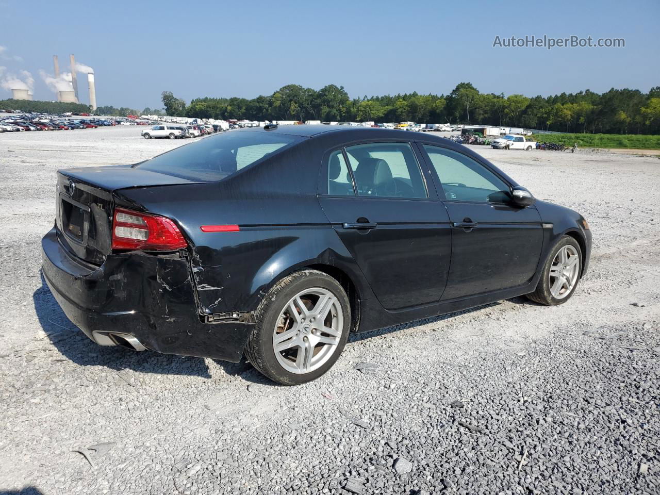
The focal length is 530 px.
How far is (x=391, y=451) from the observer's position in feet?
8.98

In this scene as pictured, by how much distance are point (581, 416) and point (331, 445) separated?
1517mm

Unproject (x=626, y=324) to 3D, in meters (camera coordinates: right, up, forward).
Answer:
(2.63, -0.68, 4.71)

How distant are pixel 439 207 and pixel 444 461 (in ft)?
6.24

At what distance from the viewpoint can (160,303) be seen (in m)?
2.88

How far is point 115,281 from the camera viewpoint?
2898mm

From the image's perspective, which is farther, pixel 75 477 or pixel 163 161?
pixel 163 161

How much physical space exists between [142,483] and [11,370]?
1.55 meters

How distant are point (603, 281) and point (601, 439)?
12.0 ft

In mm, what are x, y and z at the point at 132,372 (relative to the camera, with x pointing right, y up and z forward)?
(-1286, -815, 3459)

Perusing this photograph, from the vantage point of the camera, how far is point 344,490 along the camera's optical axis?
2.43 m

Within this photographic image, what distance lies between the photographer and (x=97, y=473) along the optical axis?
247 centimetres

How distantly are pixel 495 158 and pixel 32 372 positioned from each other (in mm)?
36638

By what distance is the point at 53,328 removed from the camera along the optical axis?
4.06 metres

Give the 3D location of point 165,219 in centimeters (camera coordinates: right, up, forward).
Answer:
(-87, 15, 281)

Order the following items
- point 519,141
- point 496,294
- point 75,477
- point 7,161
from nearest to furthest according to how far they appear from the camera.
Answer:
1. point 75,477
2. point 496,294
3. point 7,161
4. point 519,141

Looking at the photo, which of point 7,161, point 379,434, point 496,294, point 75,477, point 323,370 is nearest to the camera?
point 75,477

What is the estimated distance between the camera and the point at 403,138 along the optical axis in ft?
13.2

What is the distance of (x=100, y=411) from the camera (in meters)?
2.99

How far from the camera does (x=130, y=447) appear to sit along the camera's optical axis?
268cm

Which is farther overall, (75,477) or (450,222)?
(450,222)

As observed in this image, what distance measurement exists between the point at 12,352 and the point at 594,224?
9816 mm

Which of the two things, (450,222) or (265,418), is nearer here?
(265,418)
